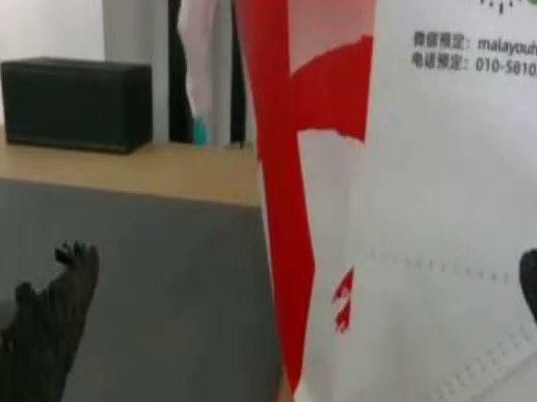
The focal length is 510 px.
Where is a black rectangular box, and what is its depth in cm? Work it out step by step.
Pixel: (76, 104)
Edge pixels: (3, 98), (152, 110)
Apparent span = sqrt((152 - 3)^2 + (110 - 98)^2) = 149 px
True span ≈ 22.6 cm
Depth = focal length * true span / apparent span = 510 * 22.6 / 149 = 77.4 cm
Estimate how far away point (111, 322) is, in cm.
38.0
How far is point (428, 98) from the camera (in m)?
0.200
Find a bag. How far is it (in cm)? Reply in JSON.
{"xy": [494, 73], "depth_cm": 19.6}
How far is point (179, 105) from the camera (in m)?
1.002
